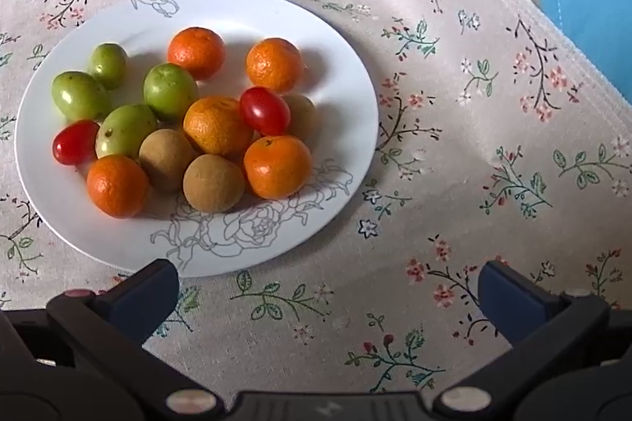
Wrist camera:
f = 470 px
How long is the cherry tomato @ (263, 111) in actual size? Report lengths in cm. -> about 2.8 cm
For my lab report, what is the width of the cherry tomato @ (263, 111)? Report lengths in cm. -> about 1.9 cm
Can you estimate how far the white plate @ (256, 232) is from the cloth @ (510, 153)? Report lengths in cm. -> about 14.7 cm
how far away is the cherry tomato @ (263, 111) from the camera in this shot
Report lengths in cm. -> about 21.8 cm
